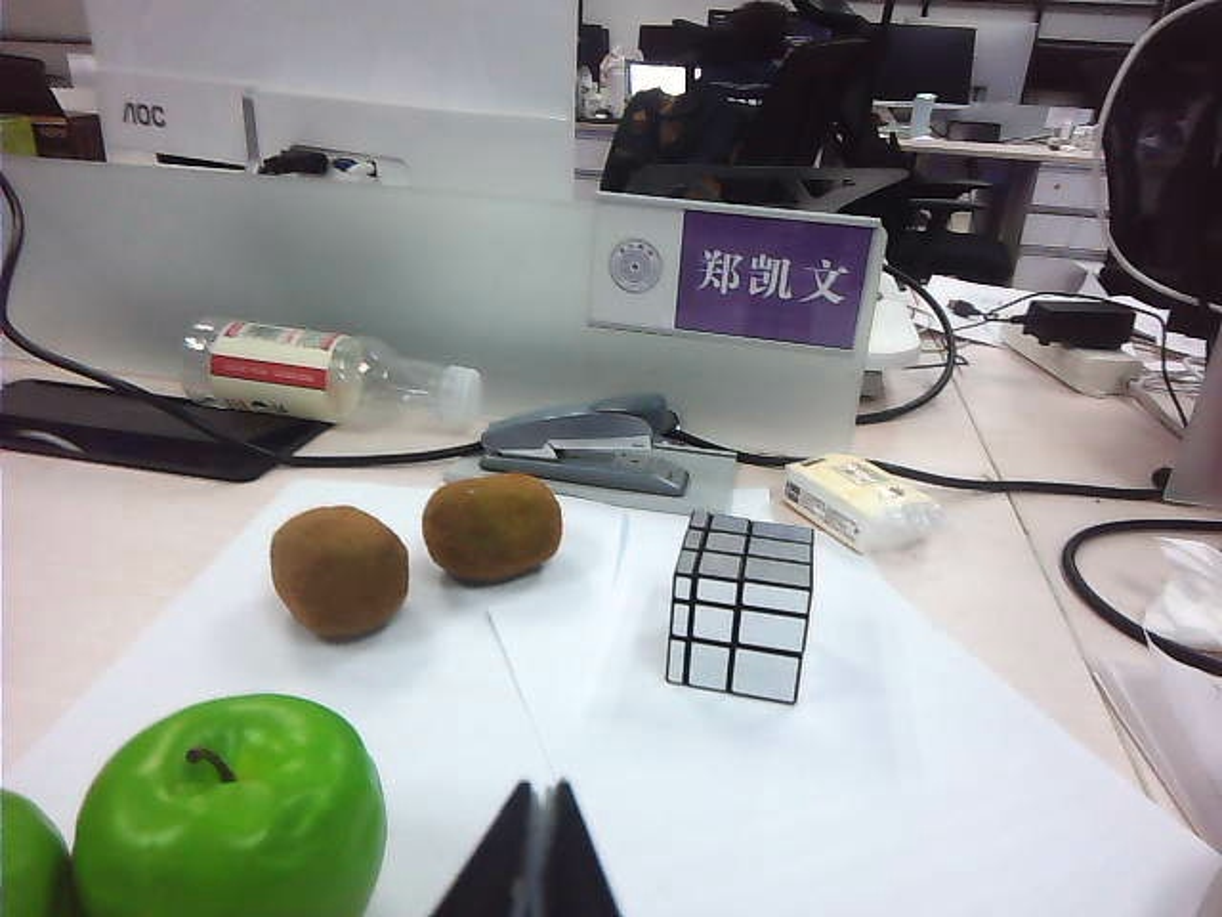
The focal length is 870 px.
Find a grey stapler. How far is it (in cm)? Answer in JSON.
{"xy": [596, 444], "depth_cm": 54.9}
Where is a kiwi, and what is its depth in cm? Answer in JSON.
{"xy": [337, 562], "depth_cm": 38.4}
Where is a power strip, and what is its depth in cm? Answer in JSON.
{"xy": [1096, 373], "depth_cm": 77.8}
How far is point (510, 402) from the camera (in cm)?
64.7
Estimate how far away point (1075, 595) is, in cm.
47.1
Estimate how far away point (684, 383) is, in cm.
61.1
